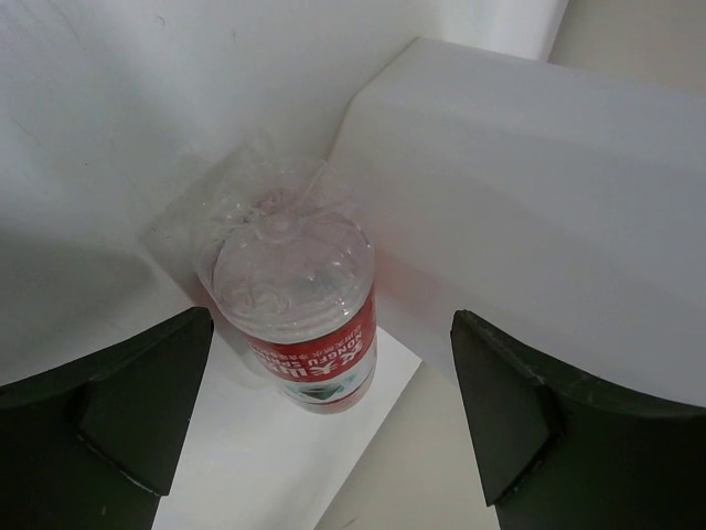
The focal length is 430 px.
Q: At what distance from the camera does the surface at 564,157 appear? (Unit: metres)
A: That's 0.164 m.
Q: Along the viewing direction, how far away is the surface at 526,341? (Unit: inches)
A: Estimated at 6.6 in.
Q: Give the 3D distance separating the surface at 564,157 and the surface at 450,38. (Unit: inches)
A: Roughly 5.5 in.
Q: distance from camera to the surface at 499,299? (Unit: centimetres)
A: Roughly 17.2 cm from the viewpoint.
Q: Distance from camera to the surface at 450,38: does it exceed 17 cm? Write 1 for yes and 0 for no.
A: 1
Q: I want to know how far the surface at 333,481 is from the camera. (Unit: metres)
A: It's roughly 0.778 m from the lens.
